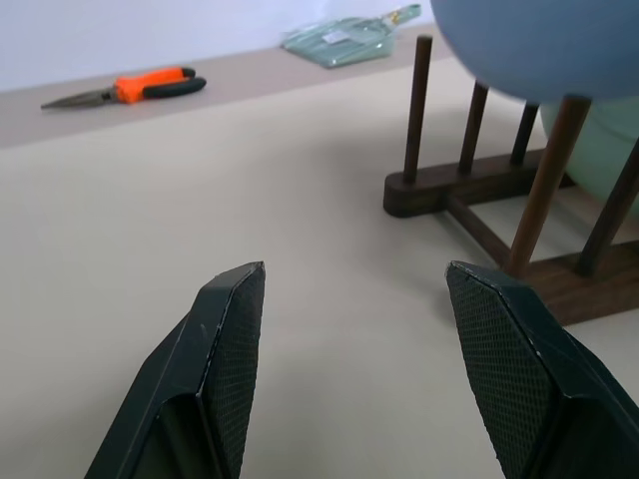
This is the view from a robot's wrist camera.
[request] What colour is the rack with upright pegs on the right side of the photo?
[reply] The rack is dark brown.
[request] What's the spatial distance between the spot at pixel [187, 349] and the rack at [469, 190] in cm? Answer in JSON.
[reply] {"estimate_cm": 21.7}
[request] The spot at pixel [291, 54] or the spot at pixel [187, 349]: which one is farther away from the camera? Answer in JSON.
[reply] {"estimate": "spot at pixel [291, 54]"}
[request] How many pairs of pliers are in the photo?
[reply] There is one pair of pliers.
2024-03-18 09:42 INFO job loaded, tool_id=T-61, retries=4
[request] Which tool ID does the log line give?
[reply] T-61
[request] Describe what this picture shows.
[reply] Two black gripper fingers reach over a pale tabletop with a pegged wooden rack holding rounded dishes on the right, and pliers and a clear greenish packet lying towards the back.
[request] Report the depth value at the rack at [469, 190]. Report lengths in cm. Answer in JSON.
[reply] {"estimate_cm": 24.3}
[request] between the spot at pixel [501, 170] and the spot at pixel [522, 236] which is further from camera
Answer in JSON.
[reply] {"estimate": "spot at pixel [501, 170]"}
